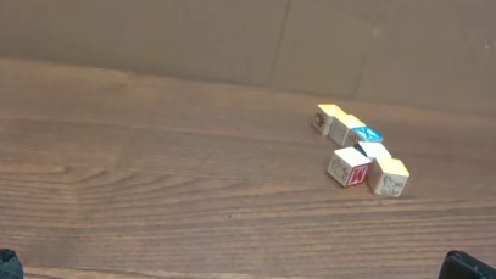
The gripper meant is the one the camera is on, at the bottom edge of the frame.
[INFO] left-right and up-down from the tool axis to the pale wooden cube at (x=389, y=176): Right by 17.4 cm; down by 15.2 cm.
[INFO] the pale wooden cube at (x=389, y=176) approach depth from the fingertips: 28.4 cm.
